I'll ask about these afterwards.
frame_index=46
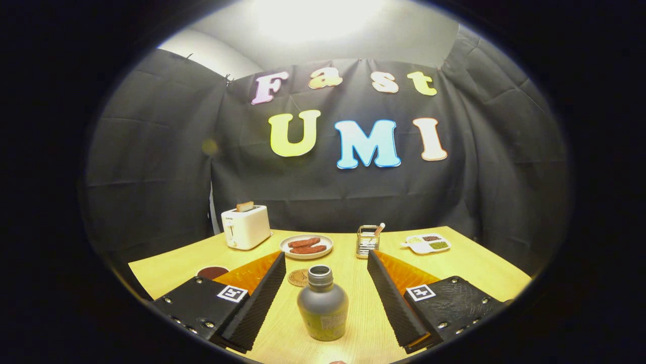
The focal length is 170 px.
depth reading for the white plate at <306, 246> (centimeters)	55.6
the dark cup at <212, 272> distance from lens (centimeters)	24.0
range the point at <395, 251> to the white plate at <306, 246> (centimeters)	31.1
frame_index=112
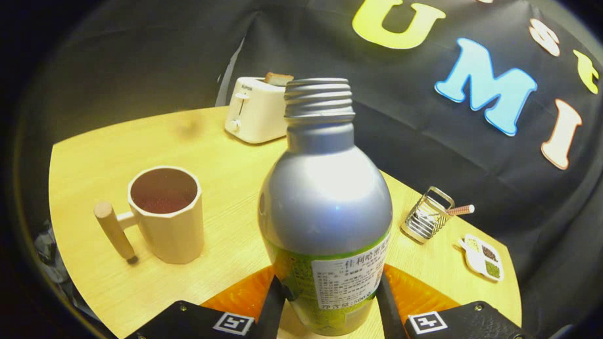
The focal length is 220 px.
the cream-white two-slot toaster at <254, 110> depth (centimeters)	46.9
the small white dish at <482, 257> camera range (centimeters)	31.6
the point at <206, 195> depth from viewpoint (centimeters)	33.8
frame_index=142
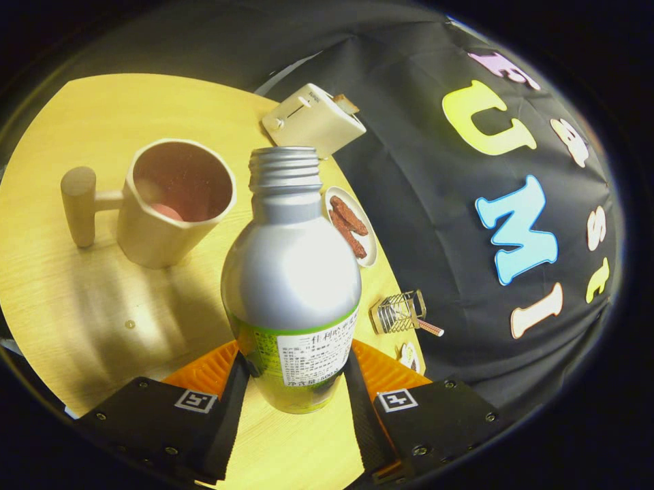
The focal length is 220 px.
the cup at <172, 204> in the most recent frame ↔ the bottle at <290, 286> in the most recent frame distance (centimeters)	20.2
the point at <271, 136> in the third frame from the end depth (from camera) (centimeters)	91.9
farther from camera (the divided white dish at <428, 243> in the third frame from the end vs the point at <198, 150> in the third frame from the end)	point at <198, 150> in the third frame from the end
